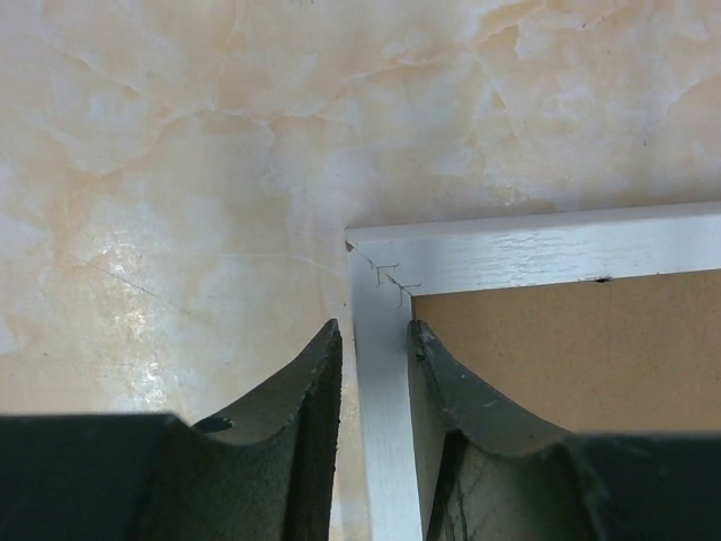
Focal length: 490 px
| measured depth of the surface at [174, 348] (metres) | 0.17 |
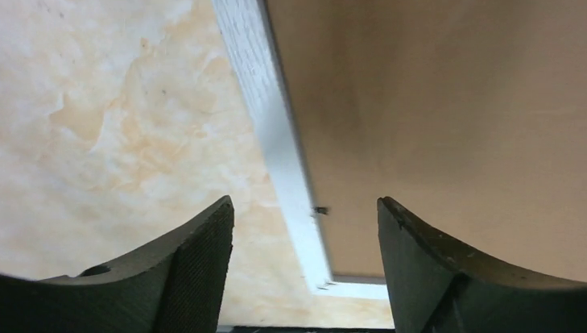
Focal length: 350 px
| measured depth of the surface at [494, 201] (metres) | 0.17 |
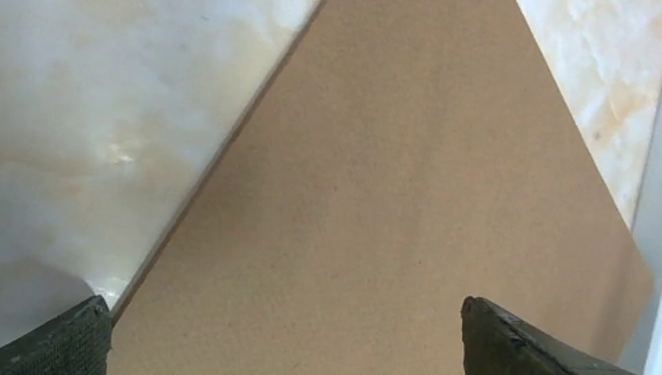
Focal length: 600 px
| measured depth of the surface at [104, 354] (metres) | 0.14 |
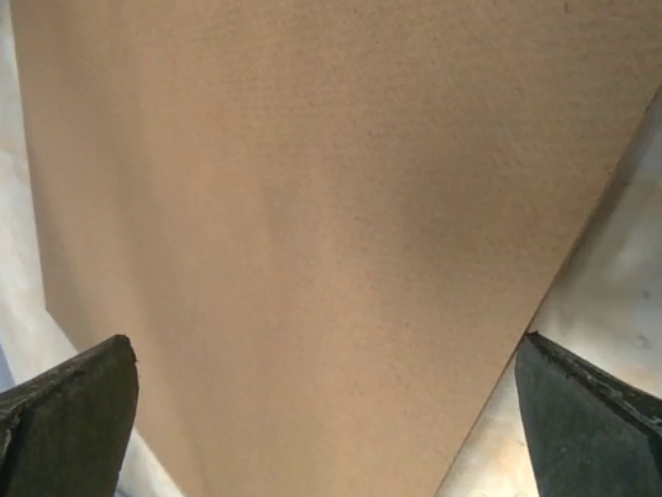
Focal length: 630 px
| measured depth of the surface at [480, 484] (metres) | 0.20 |
